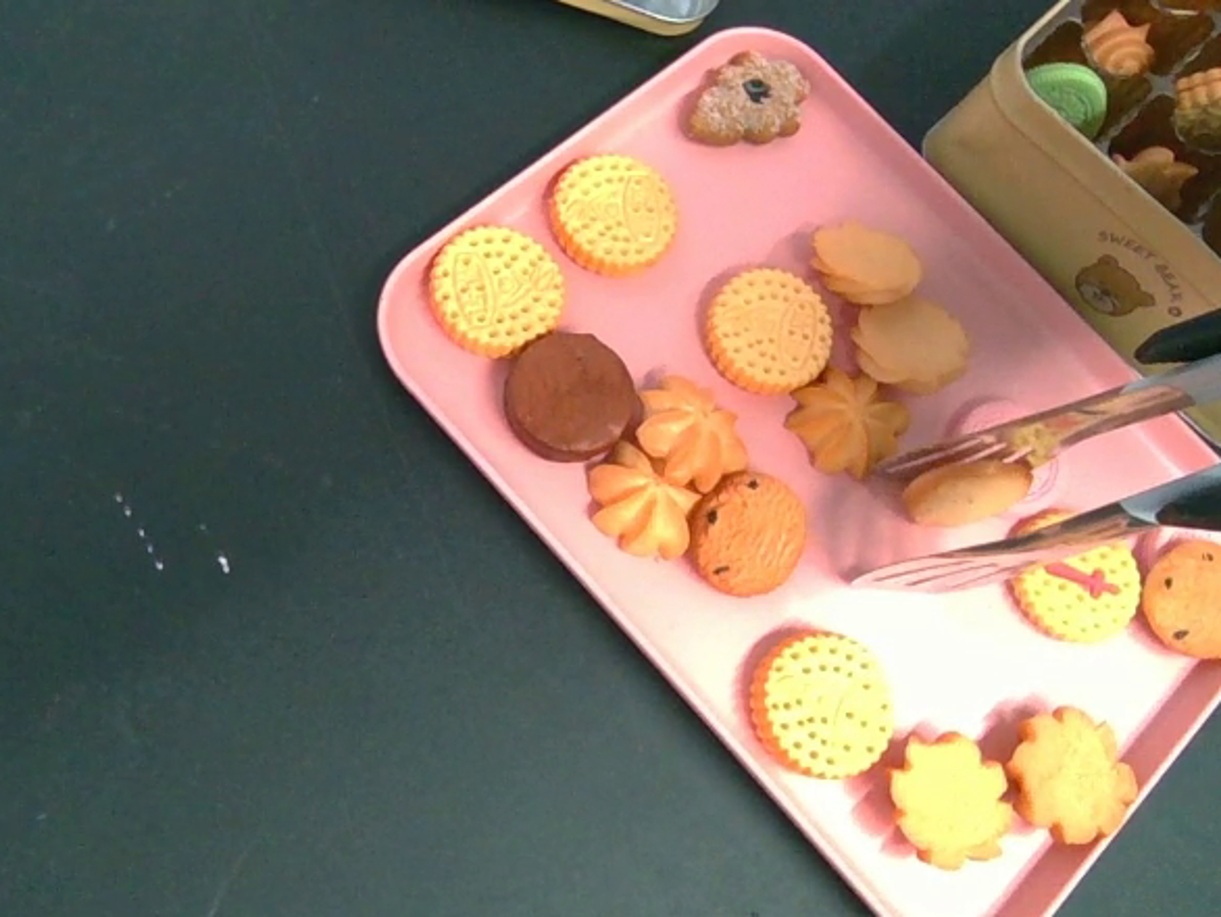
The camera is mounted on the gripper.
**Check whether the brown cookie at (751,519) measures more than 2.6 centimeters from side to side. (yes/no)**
yes

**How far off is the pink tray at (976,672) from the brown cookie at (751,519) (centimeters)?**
10.0 centimeters

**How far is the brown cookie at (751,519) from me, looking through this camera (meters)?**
0.305 meters

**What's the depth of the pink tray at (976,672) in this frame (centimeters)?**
31.7 centimeters

